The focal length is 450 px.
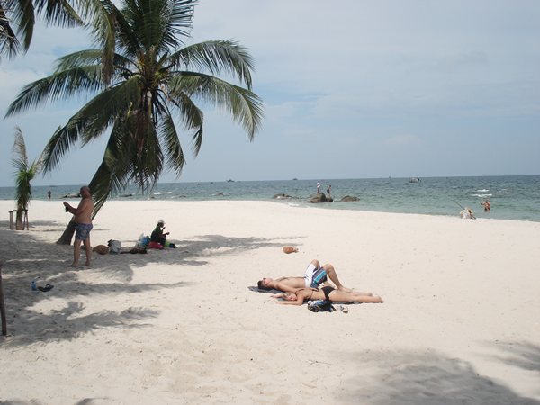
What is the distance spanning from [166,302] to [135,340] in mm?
1525

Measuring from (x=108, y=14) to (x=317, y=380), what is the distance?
7.51 meters

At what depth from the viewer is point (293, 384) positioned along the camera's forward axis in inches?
149

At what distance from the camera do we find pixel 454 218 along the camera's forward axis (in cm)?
2066

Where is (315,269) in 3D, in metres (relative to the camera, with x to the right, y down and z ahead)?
(0.67, 1.00, 6.62)

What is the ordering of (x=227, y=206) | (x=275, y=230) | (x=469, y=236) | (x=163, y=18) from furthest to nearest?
1. (x=227, y=206)
2. (x=275, y=230)
3. (x=469, y=236)
4. (x=163, y=18)

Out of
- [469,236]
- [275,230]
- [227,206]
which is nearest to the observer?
[469,236]

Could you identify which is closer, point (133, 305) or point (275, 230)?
point (133, 305)

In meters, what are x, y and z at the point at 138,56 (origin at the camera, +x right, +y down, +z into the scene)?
(-3.16, -3.50, 10.68)

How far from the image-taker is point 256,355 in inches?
173

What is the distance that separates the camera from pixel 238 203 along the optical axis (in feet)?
105

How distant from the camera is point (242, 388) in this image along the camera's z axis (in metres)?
3.70

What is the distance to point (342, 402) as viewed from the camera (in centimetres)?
346

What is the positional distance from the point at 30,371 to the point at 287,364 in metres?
2.27

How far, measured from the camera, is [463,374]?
13.2 feet

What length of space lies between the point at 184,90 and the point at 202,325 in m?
7.08

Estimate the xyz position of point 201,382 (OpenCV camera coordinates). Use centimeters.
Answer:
(-58, 153, 378)

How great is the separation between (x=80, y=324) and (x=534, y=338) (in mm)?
5145

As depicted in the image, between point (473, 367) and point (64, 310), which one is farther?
point (64, 310)

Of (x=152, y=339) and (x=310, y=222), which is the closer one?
(x=152, y=339)

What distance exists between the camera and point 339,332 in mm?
5125

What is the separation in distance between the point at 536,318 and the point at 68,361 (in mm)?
5521

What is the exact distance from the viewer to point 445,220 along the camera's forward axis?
18531mm
